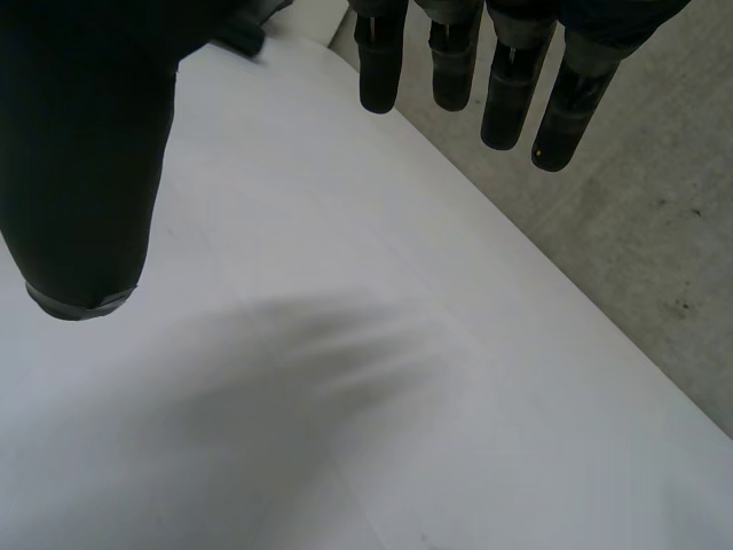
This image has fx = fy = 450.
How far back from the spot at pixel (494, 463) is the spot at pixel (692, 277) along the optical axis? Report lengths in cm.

Along the optical axis, the spot at pixel (692, 277) is offset behind the spot at pixel (494, 463) by 29.3 centimetres.

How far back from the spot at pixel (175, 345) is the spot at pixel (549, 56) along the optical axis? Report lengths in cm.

Along the optical axis, the spot at pixel (549, 56) is offset behind the spot at pixel (175, 345) by 44.6 centimetres.

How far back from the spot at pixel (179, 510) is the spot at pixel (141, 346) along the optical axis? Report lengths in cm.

Along the optical axis, the spot at pixel (141, 346) is offset behind the spot at pixel (179, 510) by 3.9 centimetres.

